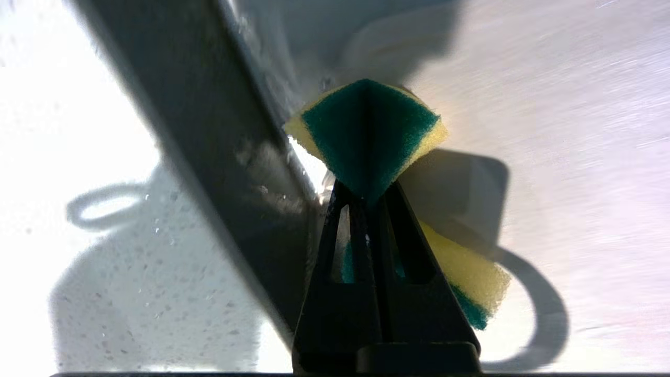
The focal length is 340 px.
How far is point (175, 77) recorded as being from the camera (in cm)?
19.0

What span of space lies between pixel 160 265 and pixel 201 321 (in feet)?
0.13

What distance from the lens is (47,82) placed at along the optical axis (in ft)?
0.49

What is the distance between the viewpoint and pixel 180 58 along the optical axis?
20.5 centimetres

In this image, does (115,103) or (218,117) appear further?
(218,117)

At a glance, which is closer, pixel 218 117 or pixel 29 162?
pixel 29 162

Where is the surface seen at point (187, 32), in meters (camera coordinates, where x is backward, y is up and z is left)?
(-0.231, 0.110, 0.101)

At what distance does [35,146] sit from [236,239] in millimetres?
102

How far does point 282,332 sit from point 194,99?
0.483ft

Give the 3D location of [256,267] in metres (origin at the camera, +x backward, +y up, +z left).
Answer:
(-0.192, -0.042, 0.044)

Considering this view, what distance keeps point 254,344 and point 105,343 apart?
0.09 meters

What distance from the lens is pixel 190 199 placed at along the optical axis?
16.7cm

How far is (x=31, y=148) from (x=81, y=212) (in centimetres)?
3.6

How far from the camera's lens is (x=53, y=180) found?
0.533 ft

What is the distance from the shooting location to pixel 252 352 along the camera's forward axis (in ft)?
0.66

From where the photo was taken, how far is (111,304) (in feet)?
0.61

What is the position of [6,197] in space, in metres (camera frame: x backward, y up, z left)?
(-0.164, -0.002, 0.160)

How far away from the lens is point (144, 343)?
0.646ft

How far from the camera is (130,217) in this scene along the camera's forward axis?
170 millimetres

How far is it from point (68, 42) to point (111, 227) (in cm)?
8.6
